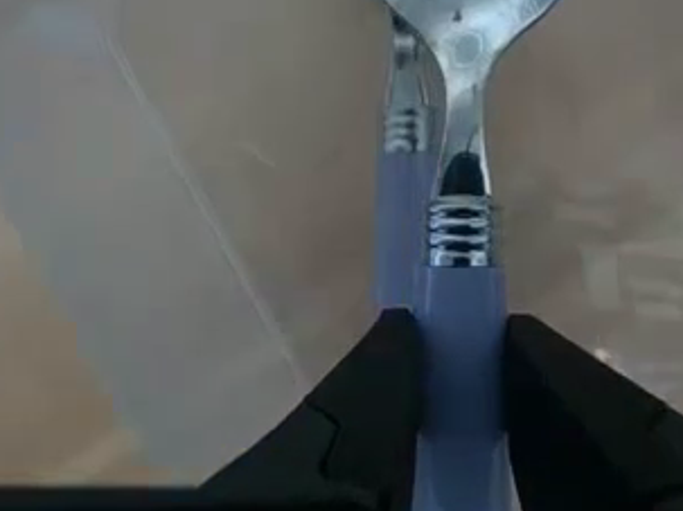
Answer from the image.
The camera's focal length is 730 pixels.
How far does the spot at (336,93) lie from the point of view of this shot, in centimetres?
15.1 centimetres
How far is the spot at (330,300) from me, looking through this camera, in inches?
6.0 inches
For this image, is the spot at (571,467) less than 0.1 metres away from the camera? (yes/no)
yes
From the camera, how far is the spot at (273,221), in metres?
0.154 metres
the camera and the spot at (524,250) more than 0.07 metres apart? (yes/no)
yes
